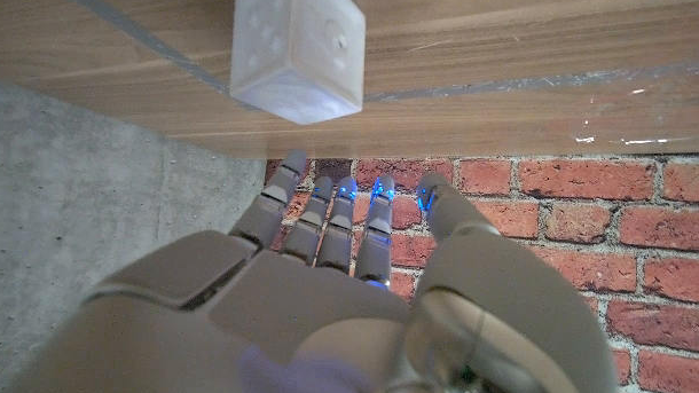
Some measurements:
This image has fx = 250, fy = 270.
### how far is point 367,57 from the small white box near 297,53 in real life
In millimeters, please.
Looks like 94 millimetres.

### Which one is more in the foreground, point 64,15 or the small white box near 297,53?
The small white box near 297,53, it seems.

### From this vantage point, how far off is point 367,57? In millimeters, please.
Around 194 millimetres.

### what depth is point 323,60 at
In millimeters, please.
The depth is 128 millimetres.

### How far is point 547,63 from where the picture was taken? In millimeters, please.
It's 186 millimetres away.

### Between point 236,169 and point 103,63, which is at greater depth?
Point 236,169 is deeper.

